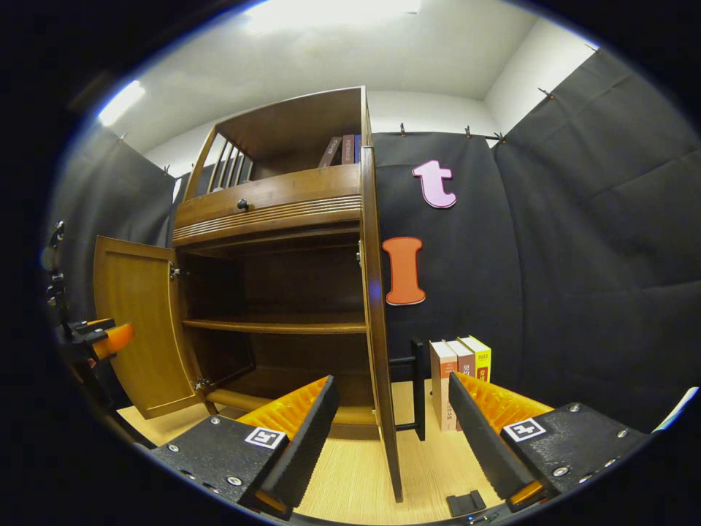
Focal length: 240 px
[request] Depth of the spot at pixel (308, 222) from the viewer? Report lengths in centimetres. Round it.
[reply] Approximately 49 cm
[request] How distant is the spot at pixel (377, 135) from the spot at pixel (308, 222)? Report lengths in centimetres. Round it.
[reply] Approximately 103 cm
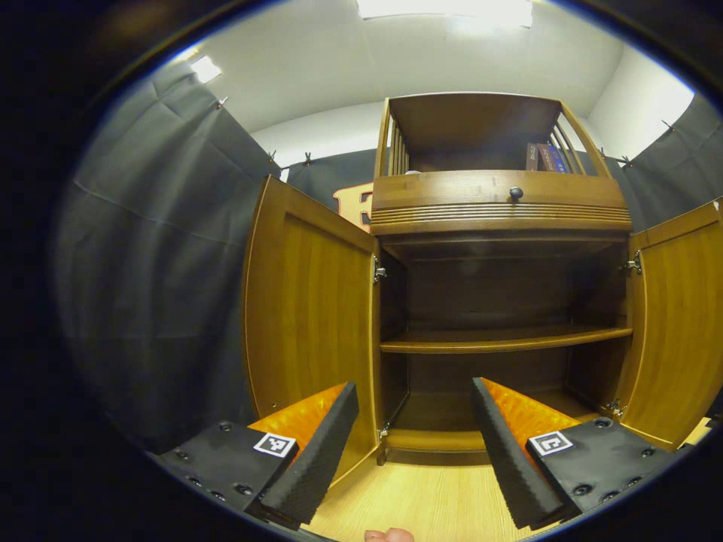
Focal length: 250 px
[request] Depth of the spot at pixel (268, 378) from the viewer? Report lengths in centimetres. Round it.
[reply] Approximately 20 cm
[request] How distant is the spot at pixel (429, 118) from the spot at pixel (405, 186)? Report lengths in centimetres. Round it.
[reply] Approximately 48 cm
